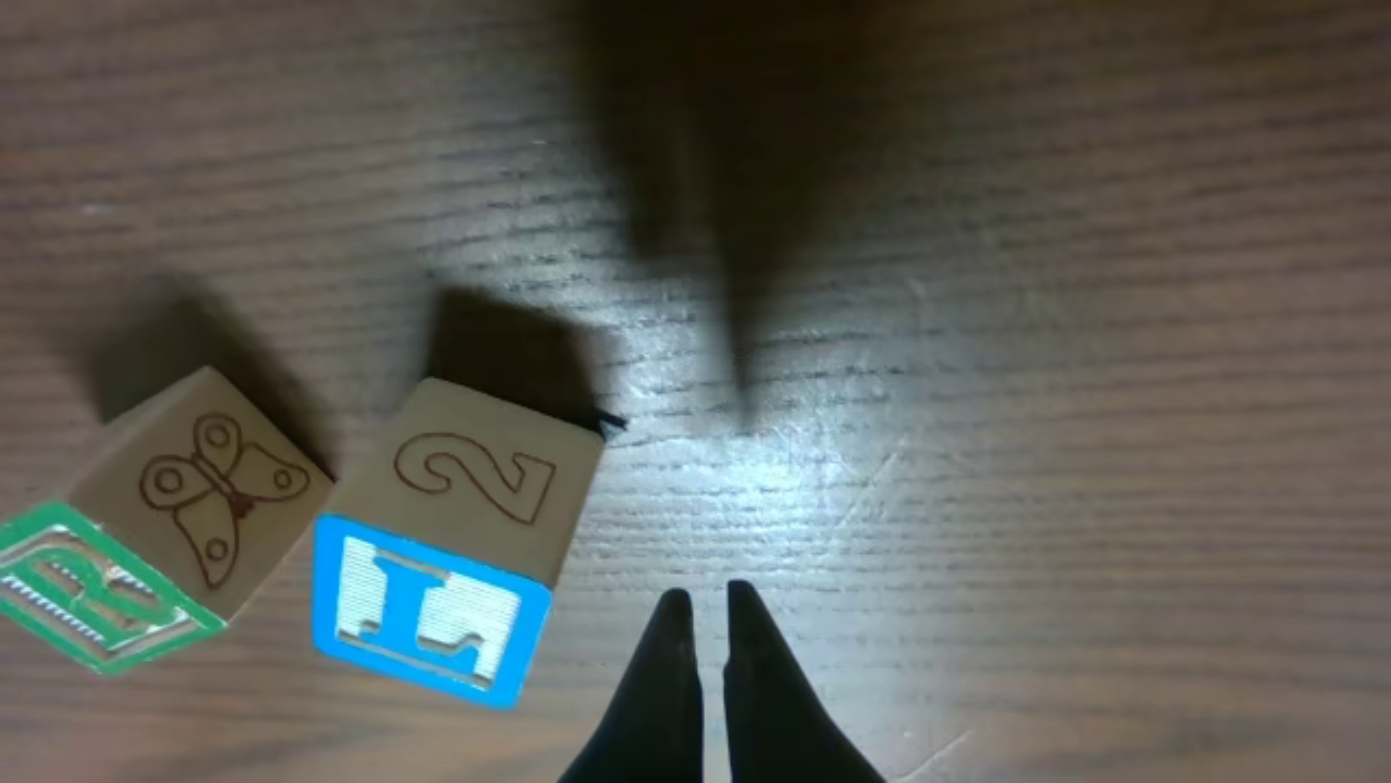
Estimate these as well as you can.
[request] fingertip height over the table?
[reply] Around 2.8 centimetres
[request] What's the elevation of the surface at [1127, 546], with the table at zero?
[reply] Around 0.0 centimetres
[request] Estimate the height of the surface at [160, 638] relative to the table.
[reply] Around 3.0 centimetres
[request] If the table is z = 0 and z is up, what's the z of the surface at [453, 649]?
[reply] Around 3.0 centimetres
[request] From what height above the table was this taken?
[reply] Around 8.7 centimetres
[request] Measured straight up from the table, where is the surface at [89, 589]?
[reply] Around 3.0 centimetres
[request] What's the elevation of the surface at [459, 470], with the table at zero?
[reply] Around 1.7 centimetres
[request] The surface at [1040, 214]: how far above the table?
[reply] Around 0.0 centimetres
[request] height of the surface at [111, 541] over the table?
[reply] Around 3.0 centimetres
